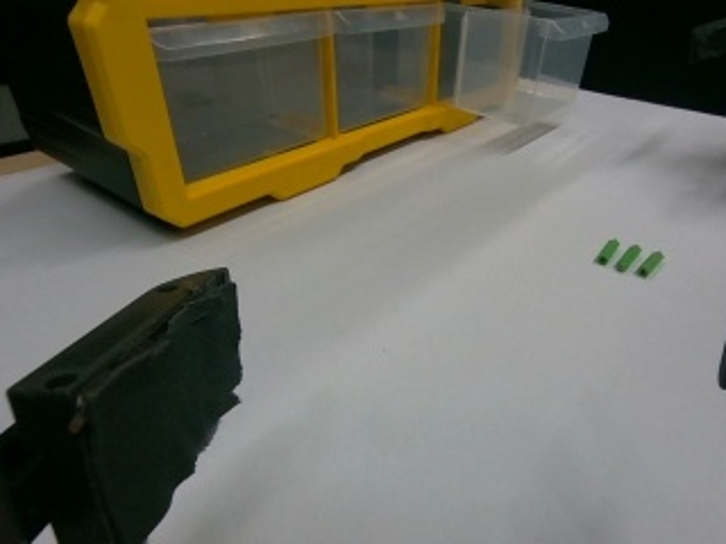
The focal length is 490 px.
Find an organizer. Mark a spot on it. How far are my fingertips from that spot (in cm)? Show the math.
Where the fingertips would meet: at (475, 305), depth ≈ 11.4 cm
Organizer: at (207, 103), depth ≈ 26.9 cm
Forward = object depth - fingertip depth = 26.9 - 11.4 = 15.5 cm
Right of the fingertips ≈ -13.4 cm
Down from the fingertips ≈ -10.1 cm
Total distance = √(forward² + right² + down²) = √(15.5² + (-13.4)² + (-10.1)²) = 22.8 cm
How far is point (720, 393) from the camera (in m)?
0.20
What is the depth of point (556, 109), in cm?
45.3
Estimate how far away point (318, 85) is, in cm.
32.7
